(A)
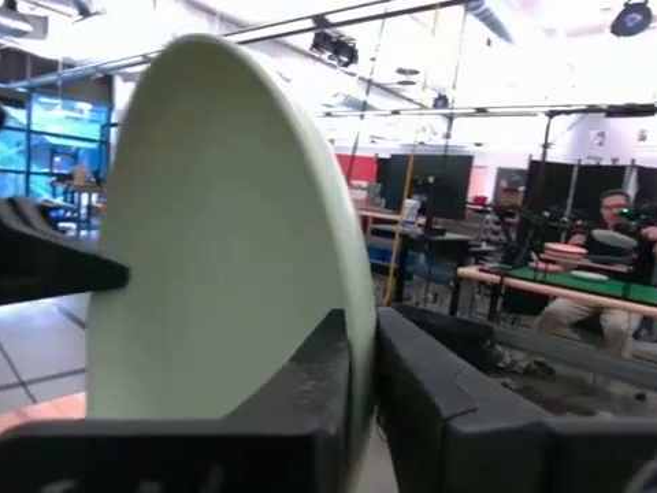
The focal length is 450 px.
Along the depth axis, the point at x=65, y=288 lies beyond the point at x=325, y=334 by fourteen centimetres.
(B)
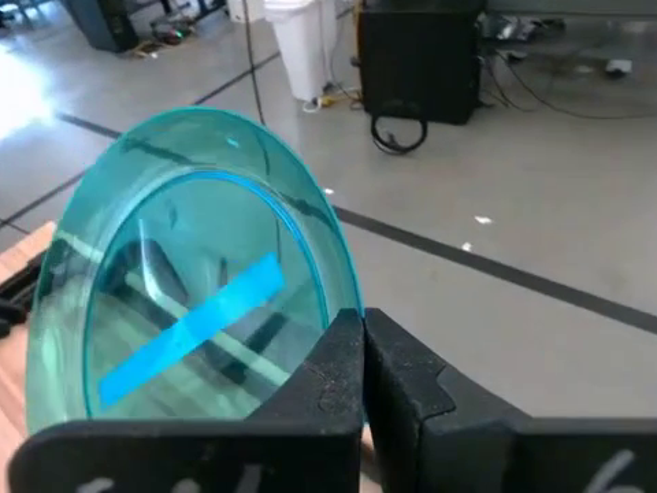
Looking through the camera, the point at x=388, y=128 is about two hundred forty-two centimetres away.
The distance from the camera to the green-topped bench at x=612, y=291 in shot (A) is two hundred thirty-three centimetres.
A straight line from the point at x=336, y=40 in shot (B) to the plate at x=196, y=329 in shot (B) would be two hundred ninety-eight centimetres long.
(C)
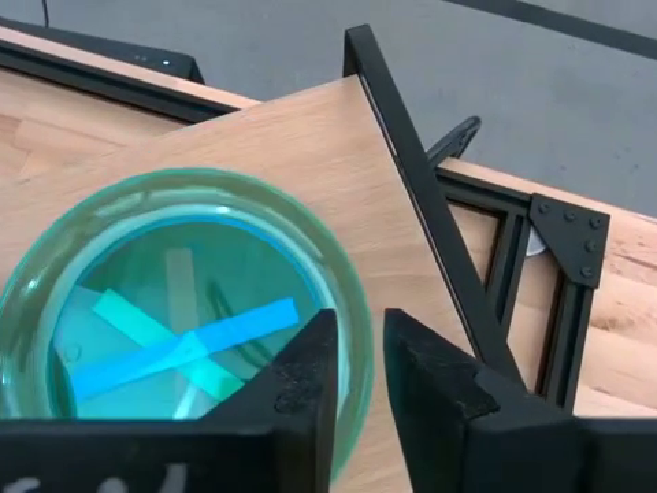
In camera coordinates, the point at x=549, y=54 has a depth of one hundred thirty-eight centimetres.
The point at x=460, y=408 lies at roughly seven centimetres from the camera.
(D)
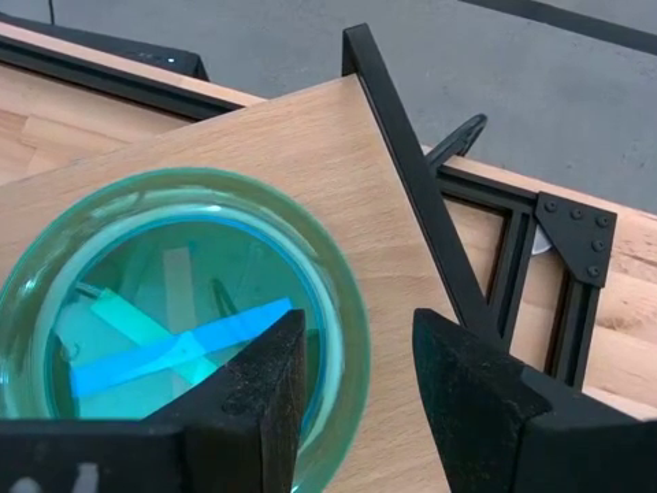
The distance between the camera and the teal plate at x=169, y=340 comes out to nineteen centimetres.
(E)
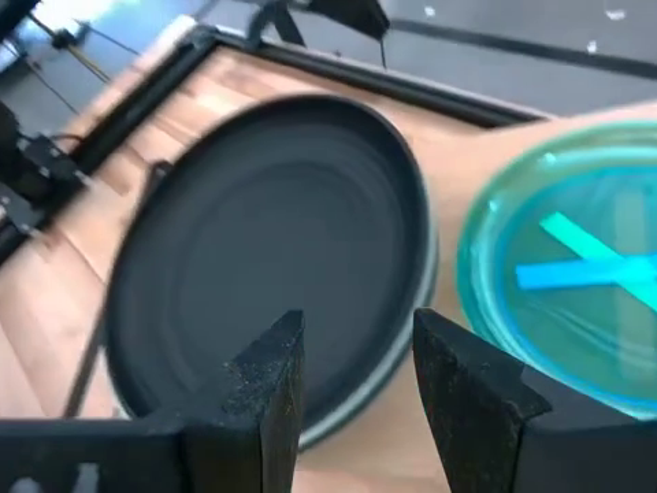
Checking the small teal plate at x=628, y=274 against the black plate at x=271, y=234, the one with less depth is the small teal plate.
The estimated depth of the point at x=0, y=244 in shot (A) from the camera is twenty-two centimetres.
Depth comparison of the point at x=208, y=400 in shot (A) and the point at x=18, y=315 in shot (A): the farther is the point at x=18, y=315 in shot (A).
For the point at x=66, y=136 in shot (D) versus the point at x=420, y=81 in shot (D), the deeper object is the point at x=420, y=81 in shot (D).
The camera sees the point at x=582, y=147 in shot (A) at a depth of four hundred four centimetres.
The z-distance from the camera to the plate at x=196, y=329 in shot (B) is fifteen centimetres.
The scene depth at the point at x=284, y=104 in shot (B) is two hundred eighty-nine centimetres.
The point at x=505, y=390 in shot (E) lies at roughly seven centimetres from the camera.
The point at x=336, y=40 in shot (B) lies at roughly two hundred eighty-two centimetres from the camera.
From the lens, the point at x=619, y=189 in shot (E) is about twenty-three centimetres away.
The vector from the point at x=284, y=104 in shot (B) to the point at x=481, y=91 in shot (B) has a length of one hundred twenty-one centimetres.
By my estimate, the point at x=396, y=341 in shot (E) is eighteen centimetres from the camera.
